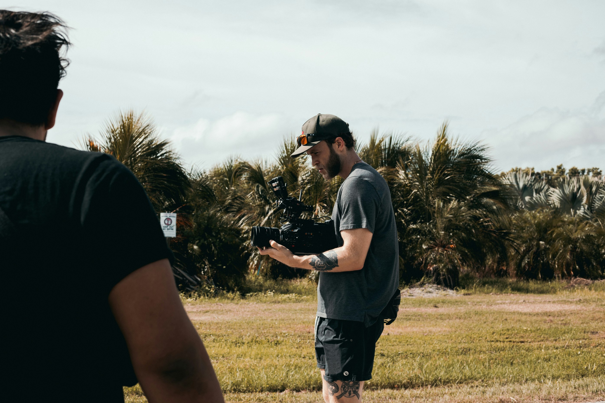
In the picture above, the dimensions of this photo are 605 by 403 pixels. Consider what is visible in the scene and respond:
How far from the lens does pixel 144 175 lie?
11.1m

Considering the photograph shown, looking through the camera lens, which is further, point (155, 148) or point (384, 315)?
point (155, 148)

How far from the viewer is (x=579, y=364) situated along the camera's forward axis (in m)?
5.76

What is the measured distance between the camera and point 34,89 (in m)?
1.11

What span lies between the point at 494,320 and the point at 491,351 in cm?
249

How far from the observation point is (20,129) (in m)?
1.11

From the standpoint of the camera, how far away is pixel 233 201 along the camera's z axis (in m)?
14.6

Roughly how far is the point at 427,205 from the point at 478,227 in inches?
55.8

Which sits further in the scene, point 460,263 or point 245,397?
point 460,263

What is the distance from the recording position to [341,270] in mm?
2861

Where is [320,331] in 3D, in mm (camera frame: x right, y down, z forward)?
(100, 724, 2926)

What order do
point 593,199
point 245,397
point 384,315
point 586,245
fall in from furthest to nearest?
point 593,199 > point 586,245 > point 245,397 > point 384,315

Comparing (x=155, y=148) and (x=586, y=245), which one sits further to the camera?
(x=586, y=245)

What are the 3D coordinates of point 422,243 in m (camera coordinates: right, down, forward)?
(3.01, 1.06, 13.12)

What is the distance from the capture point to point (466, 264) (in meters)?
13.7

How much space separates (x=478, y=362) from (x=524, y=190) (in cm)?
2151

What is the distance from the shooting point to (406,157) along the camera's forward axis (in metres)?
14.8

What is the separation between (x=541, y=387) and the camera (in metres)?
4.86

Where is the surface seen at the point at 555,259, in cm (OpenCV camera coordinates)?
(719, 164, 1491)

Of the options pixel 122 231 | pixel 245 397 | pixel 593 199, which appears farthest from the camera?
pixel 593 199

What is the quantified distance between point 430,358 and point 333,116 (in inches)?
151

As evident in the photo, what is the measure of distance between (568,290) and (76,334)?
14.5m

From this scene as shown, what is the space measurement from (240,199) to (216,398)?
531 inches
